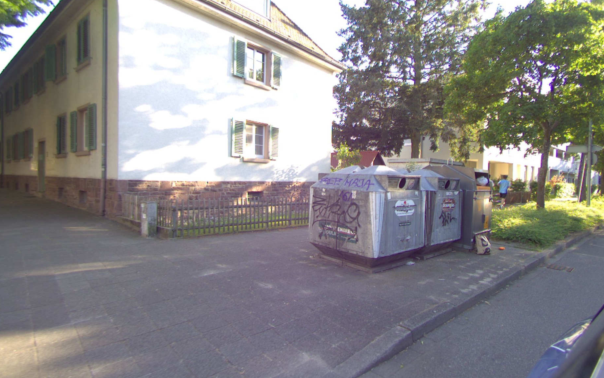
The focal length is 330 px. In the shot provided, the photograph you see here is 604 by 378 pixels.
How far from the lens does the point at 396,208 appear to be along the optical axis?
507 cm

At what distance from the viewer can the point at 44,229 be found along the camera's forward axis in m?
7.14

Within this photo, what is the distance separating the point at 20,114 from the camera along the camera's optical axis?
56.8 feet

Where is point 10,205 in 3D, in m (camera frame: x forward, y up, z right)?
(11.06, -0.54, -9.93)

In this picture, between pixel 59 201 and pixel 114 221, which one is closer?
pixel 114 221

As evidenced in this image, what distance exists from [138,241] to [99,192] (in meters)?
4.01

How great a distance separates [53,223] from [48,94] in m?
8.53

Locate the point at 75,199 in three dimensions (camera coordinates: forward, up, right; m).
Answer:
(11.15, -0.34, -7.76)

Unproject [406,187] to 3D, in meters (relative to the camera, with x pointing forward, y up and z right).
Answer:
(5.40, 0.02, 1.73)

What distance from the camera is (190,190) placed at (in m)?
10.4

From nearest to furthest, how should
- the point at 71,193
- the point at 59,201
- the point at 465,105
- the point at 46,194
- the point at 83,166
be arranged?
the point at 83,166 < the point at 71,193 < the point at 59,201 < the point at 46,194 < the point at 465,105

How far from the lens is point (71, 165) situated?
37.8 ft

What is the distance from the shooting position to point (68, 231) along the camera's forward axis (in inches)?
281

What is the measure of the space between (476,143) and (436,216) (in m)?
29.2

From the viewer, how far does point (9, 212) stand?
9.37 meters

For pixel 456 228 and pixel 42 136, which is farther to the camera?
pixel 42 136

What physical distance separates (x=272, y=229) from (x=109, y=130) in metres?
5.39

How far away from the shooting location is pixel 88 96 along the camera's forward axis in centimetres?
1031

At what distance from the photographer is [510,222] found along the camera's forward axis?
28.4 ft

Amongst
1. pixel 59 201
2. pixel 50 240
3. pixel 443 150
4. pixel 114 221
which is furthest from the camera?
pixel 443 150

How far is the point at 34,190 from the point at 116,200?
31.4 ft

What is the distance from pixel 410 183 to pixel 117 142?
7.75 meters

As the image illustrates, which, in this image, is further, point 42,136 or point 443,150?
point 443,150
